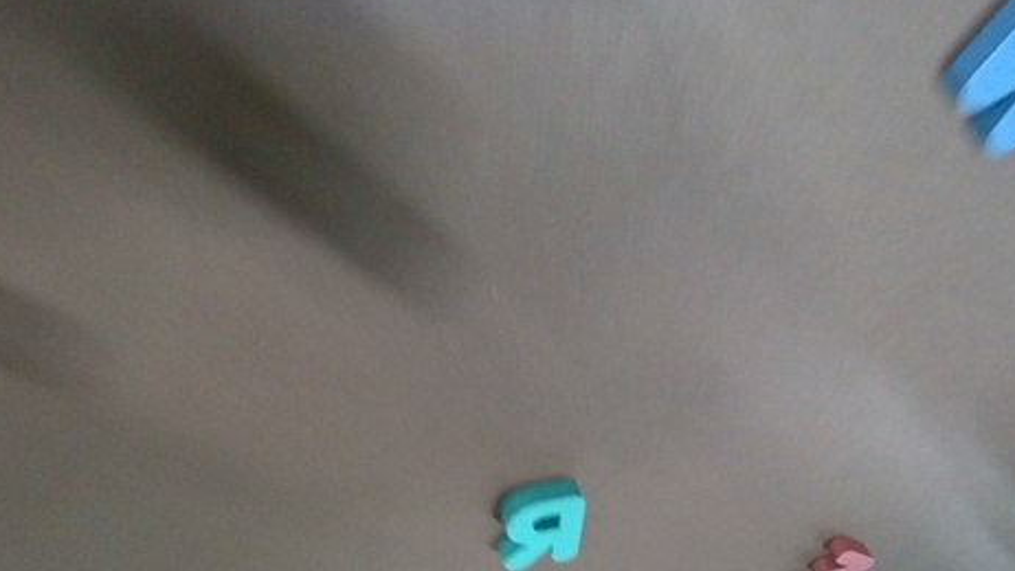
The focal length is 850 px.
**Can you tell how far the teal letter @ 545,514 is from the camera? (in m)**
It's roughly 0.276 meters from the lens.

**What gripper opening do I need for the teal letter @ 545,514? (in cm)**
Roughly 2.5 centimeters.

